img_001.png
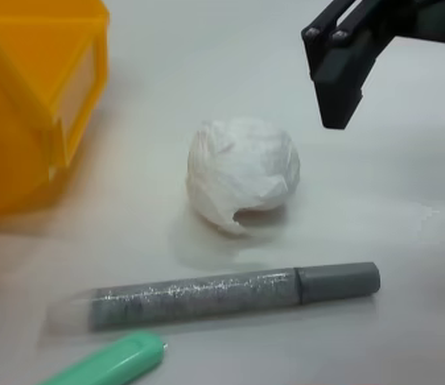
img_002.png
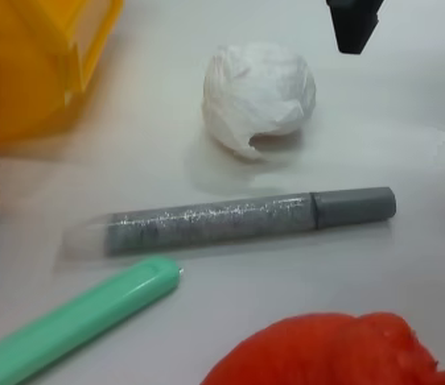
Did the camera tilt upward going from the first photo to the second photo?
no

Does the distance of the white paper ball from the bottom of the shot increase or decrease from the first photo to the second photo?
increase

